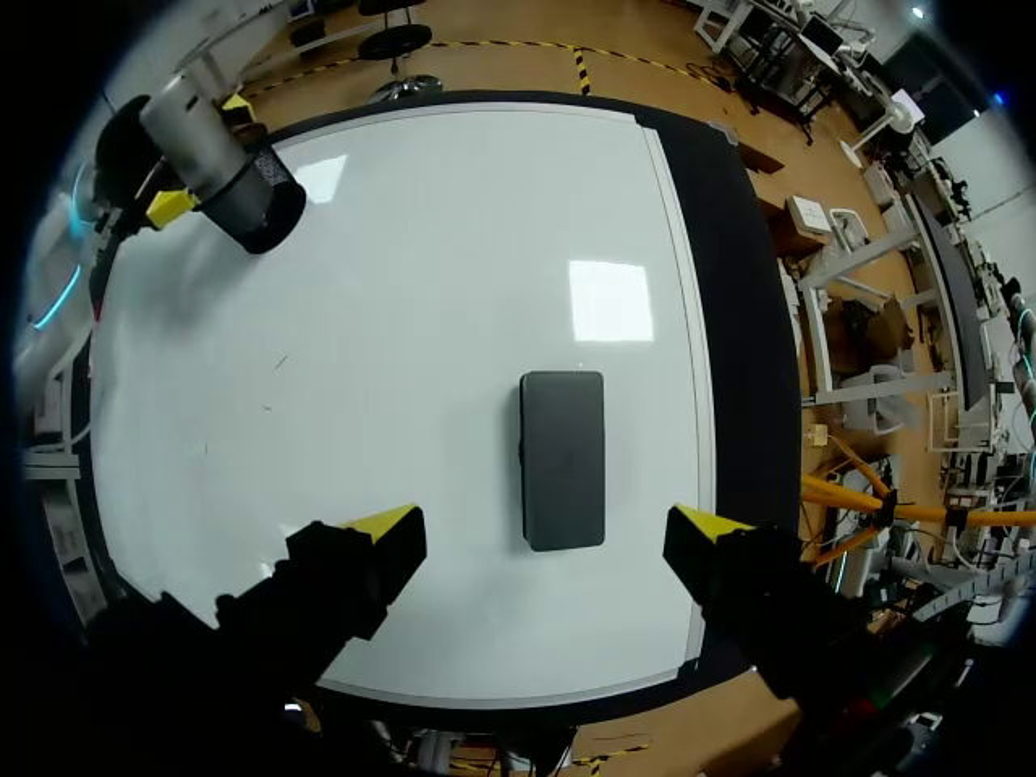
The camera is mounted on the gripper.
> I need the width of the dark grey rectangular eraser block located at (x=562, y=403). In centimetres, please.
4.7
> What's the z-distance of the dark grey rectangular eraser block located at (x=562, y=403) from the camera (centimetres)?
19.2
